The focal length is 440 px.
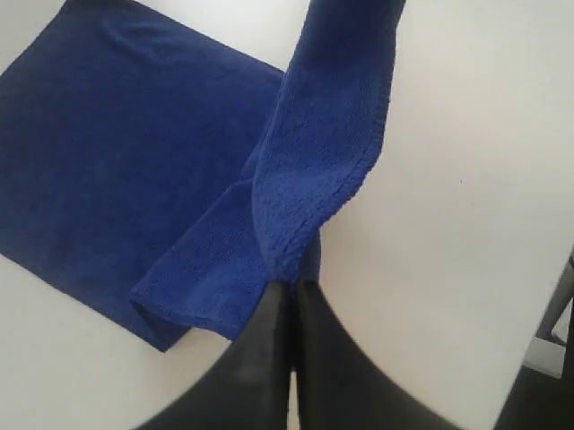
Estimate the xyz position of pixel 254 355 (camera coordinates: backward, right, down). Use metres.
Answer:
(-0.080, -0.006, 0.029)

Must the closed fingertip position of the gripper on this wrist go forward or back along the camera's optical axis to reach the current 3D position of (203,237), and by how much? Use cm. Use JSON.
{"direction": "forward", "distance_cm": 26.2}

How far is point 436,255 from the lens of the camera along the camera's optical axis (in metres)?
0.389

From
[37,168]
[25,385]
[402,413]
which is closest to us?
[402,413]

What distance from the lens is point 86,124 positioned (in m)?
0.431

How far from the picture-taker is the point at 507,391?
0.348 metres

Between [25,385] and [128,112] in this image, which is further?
[128,112]

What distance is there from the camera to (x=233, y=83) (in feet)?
1.473

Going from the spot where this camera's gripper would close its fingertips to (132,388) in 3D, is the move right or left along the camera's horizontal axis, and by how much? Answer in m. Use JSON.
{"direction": "left", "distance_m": 0.121}

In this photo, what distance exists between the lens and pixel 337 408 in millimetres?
64

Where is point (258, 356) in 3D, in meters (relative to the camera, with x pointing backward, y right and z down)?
(-0.079, -0.005, 0.029)

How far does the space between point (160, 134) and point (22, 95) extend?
0.149 m

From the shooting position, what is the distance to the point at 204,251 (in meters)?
0.373

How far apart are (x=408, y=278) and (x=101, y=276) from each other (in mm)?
261

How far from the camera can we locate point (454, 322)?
36.8 cm

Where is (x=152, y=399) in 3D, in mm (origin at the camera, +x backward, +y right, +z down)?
(-343, -102, 158)

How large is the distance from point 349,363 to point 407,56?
1.482 ft

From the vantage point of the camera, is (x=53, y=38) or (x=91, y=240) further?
(x=53, y=38)

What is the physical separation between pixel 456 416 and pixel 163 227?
281mm

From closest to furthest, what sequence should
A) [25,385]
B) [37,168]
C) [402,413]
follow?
[402,413] → [25,385] → [37,168]

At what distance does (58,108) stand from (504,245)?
0.438 meters

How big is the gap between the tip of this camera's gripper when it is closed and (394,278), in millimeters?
281

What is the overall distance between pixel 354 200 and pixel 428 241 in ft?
0.244

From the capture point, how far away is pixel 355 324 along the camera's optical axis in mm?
367

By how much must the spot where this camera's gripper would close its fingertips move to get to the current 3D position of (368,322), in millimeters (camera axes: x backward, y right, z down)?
(-247, 67, 74)

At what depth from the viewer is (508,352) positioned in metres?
0.358
